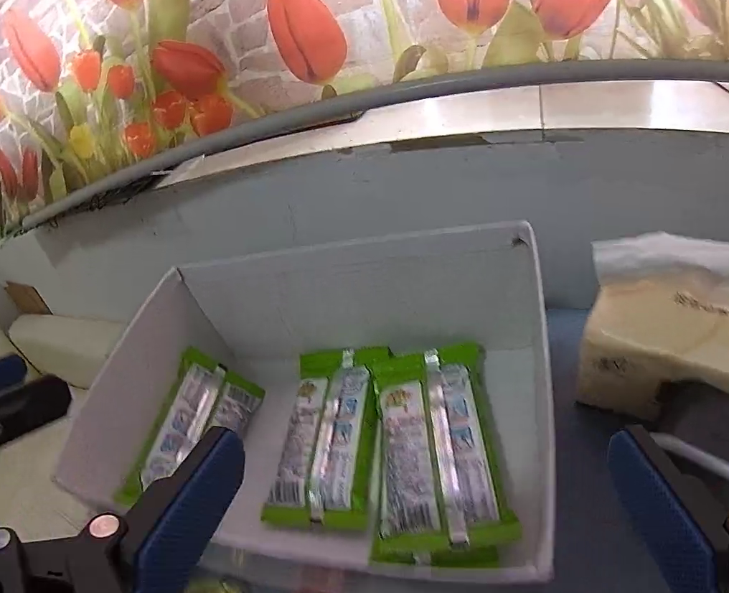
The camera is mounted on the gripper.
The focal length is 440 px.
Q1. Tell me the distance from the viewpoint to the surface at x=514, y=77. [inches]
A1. 12.3in from the camera.

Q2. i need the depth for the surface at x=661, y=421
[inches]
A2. Estimated at 7.5in.

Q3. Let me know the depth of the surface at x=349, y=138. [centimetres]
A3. The surface at x=349, y=138 sits about 43.1cm away.

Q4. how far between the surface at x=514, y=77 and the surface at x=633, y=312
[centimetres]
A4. 21.0cm

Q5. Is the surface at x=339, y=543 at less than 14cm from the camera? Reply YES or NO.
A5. NO.

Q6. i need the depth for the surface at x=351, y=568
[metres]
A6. Roughly 0.144m from the viewpoint.

